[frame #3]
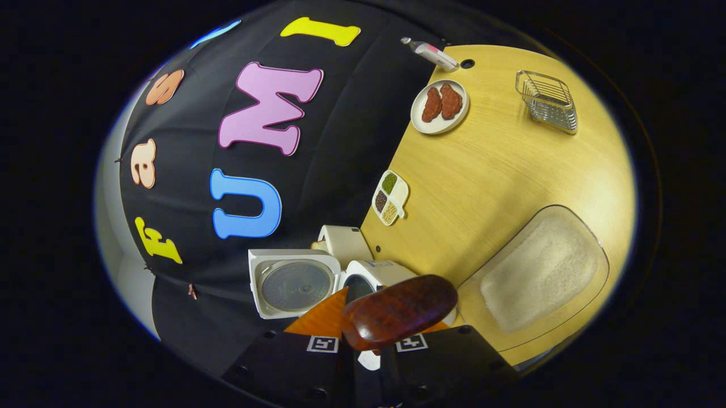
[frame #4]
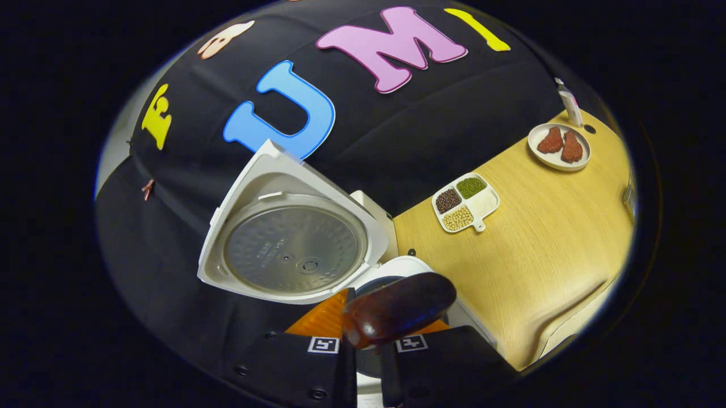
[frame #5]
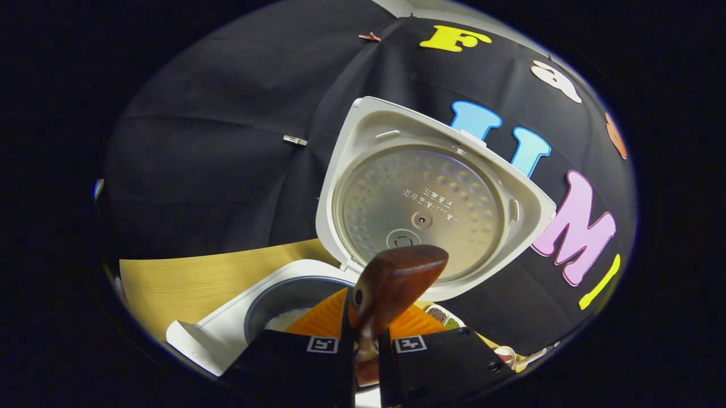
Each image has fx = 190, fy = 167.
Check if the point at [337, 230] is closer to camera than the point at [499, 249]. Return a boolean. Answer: False
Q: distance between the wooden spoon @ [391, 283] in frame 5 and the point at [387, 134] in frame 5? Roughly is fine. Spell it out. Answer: Fifteen centimetres.
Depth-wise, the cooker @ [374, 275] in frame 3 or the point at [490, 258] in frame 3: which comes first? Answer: The point at [490, 258] in frame 3.
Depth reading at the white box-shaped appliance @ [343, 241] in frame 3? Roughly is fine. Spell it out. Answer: Sixty-two centimetres.
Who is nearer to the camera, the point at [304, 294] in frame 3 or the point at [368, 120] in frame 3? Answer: The point at [304, 294] in frame 3.
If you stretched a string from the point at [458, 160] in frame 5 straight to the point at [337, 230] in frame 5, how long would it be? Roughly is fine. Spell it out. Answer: Seventeen centimetres.
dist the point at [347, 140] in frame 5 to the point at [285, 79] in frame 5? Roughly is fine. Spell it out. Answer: Seventy-eight centimetres.
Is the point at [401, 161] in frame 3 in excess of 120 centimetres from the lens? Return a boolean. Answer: False
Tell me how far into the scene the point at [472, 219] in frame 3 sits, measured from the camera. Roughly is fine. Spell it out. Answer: Thirty-three centimetres.
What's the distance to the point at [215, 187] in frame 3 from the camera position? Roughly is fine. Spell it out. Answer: Fifty-four centimetres.
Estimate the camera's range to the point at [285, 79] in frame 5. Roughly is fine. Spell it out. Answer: Fifty-six centimetres.
